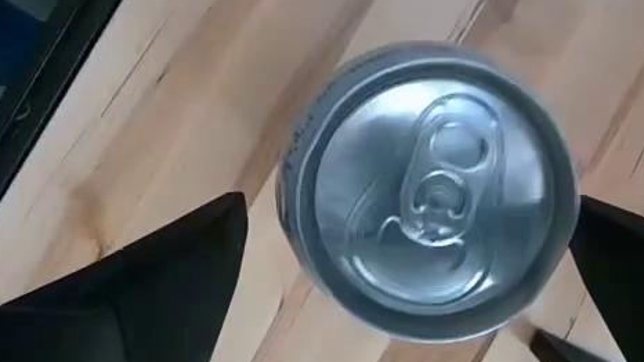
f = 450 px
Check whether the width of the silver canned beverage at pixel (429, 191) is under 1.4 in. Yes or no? no
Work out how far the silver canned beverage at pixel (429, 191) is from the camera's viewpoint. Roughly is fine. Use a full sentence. The camera is separated from the silver canned beverage at pixel (429, 191) by 3 in.
